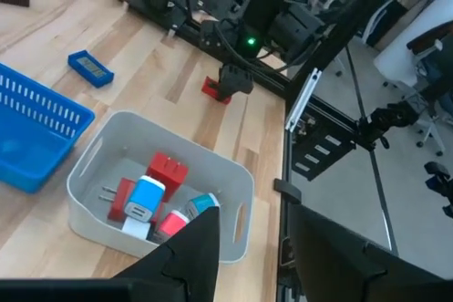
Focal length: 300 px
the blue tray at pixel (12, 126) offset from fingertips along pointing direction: 25 cm
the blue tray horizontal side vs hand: Left
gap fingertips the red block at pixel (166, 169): 27 cm
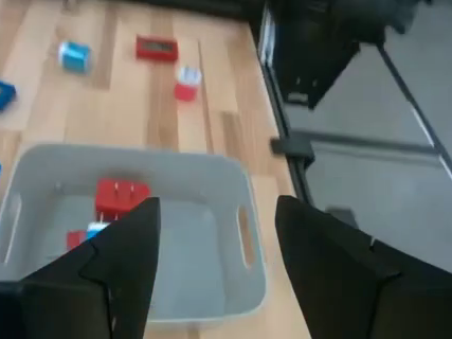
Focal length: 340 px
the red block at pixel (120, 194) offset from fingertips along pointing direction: 17 cm
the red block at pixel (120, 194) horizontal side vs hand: Left
